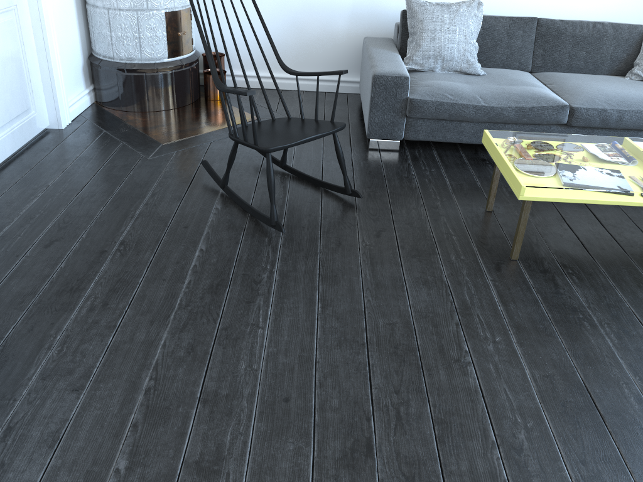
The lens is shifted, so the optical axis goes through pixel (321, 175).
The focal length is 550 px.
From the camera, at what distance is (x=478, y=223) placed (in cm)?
267

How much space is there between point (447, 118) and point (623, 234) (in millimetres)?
1132

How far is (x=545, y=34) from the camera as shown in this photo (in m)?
3.84

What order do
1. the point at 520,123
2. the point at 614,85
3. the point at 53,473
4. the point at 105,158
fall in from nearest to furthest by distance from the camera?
the point at 53,473
the point at 105,158
the point at 520,123
the point at 614,85

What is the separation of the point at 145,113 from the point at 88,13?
74cm

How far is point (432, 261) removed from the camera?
7.77 feet

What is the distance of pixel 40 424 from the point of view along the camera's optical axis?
155cm

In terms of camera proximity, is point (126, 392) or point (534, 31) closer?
point (126, 392)

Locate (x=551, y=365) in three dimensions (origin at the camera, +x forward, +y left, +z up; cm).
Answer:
(185, -77, -64)

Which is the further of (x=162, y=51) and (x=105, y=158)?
(x=162, y=51)

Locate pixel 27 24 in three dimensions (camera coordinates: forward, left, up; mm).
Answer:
(3137, 1669, 853)

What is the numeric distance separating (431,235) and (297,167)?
927 mm

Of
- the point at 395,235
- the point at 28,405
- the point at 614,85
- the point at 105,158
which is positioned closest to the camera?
the point at 28,405

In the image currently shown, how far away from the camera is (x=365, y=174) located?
10.2 feet

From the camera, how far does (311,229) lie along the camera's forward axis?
255 centimetres

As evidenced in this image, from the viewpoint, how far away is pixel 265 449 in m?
1.52

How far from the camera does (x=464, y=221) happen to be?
2689 millimetres

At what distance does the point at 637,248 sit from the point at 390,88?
1.51m

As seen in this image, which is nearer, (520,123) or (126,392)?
(126,392)

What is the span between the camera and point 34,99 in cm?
326

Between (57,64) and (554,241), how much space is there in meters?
2.96

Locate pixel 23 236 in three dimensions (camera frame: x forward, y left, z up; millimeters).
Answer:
(2382, 1284, -264)

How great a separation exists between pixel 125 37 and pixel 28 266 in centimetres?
189
